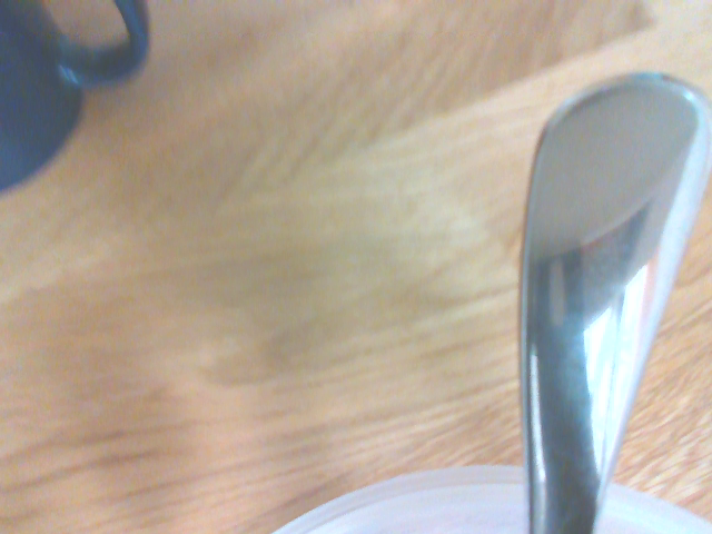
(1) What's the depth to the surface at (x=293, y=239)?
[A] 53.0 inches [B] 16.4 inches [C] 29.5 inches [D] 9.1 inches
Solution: D
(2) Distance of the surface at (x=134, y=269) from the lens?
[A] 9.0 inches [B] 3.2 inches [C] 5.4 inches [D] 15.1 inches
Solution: A
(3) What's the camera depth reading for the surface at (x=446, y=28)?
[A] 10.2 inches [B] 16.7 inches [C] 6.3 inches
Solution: A
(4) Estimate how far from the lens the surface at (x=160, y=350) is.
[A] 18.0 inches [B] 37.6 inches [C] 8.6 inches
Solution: C
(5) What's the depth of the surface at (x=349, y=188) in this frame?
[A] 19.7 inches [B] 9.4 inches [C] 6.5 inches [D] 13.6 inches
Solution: B
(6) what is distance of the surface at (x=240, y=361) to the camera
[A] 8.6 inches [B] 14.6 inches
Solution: A
